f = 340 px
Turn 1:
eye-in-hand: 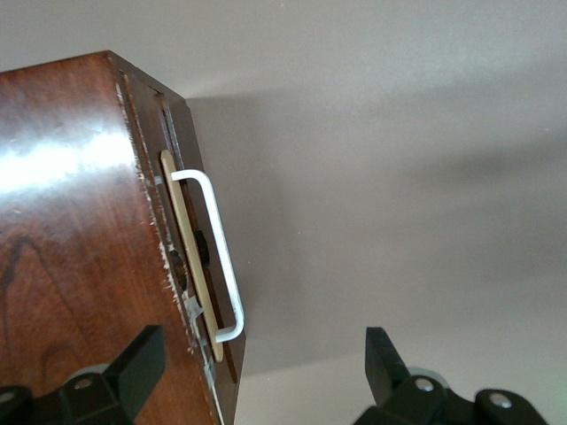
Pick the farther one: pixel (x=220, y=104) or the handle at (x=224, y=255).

pixel (x=220, y=104)

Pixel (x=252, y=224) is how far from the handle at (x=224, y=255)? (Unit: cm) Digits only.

16.0

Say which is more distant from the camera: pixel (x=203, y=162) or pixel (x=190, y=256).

pixel (x=203, y=162)

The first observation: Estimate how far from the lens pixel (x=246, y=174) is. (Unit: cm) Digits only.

46.1

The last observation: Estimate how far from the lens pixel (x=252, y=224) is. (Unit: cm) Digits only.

47.3

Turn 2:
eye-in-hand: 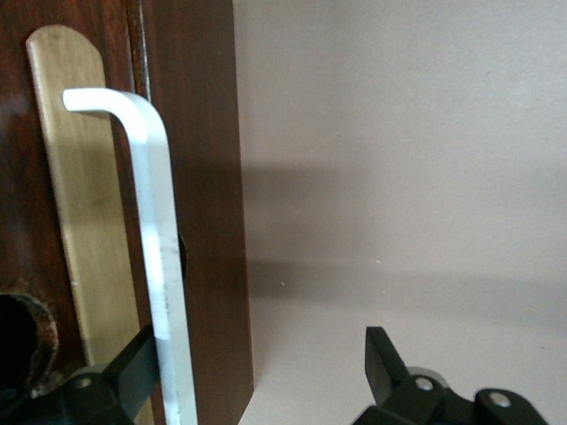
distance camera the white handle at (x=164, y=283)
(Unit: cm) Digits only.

12.5

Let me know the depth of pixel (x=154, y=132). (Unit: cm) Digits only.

11.6

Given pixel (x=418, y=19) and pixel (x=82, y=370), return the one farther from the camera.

pixel (x=418, y=19)

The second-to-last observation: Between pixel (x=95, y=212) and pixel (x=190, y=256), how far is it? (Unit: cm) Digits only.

8.9

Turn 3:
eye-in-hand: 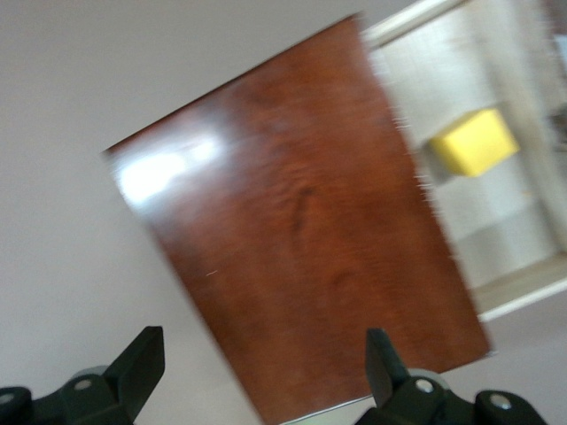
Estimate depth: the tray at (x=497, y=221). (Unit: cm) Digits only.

39.3

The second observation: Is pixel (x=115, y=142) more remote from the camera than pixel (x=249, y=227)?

no

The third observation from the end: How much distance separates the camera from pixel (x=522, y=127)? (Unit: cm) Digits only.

45.9

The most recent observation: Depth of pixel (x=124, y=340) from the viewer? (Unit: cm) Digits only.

62.7

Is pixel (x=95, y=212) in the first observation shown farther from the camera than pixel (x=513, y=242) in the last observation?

no

